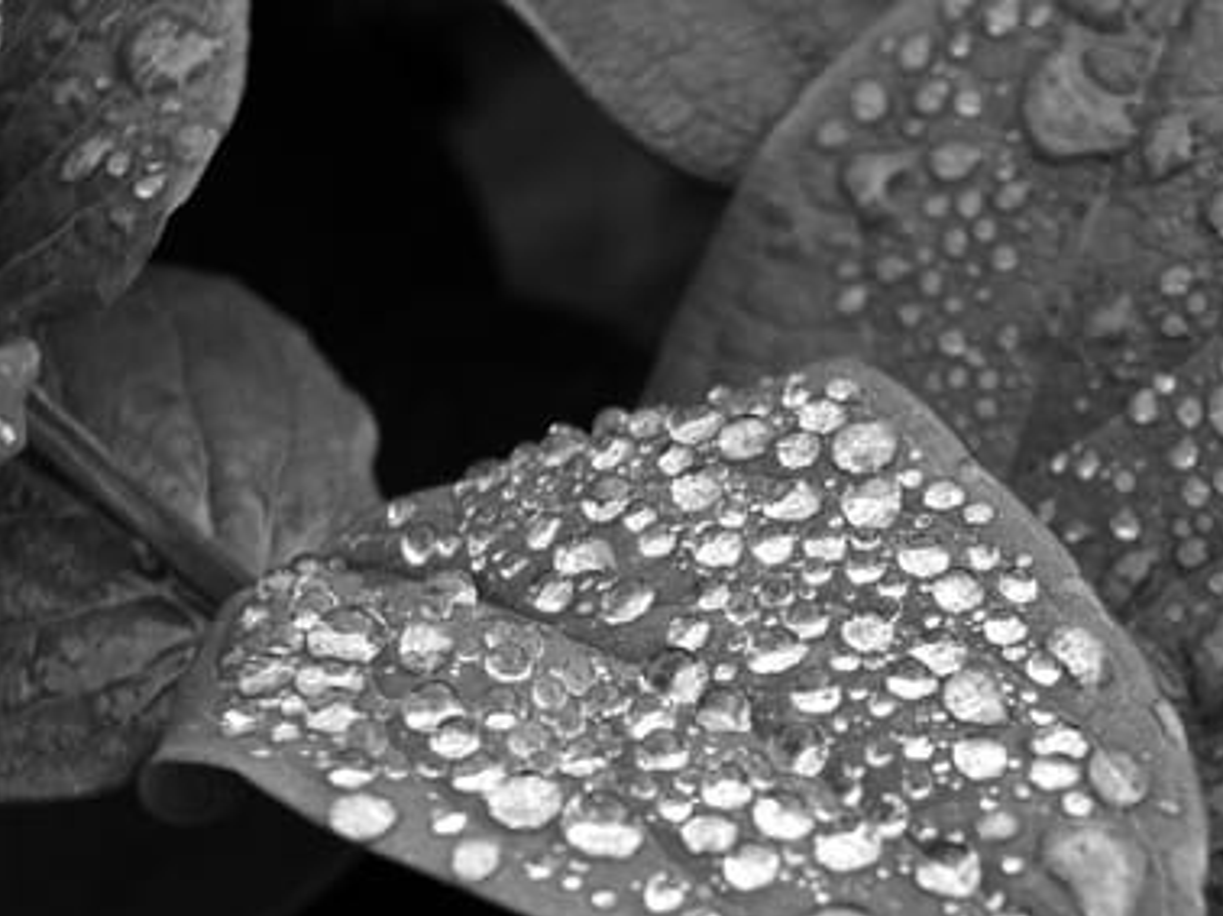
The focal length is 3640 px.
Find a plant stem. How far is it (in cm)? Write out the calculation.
Position in the image: (134, 503)
Edge pixels: (27, 409), (234, 593)
Apparent size = sqrt((234 - 27)^2 + (593 - 409)^2) = 277 px
Actual size ≈ 1.8 cm
Distance = focal length * actual size / apparent size = 3640 * 1.8 / 277 = 23.7 cm
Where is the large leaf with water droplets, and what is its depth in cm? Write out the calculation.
Position in the image: (745, 726)
Edge pixels: (260, 590), (1201, 852)
Apparent size = sqrt((1201 - 260)^2 + (852 - 590)^2) = 977 px
Actual size ≈ 5.0 cm
Distance = focal length * actual size / apparent size = 3640 * 5.0 / 977 = 18.6 cm
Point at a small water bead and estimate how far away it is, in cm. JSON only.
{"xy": [1098, 875], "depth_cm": 17.7}
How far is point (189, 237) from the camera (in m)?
0.298
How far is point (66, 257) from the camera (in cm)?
22.8
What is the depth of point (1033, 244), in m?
0.231
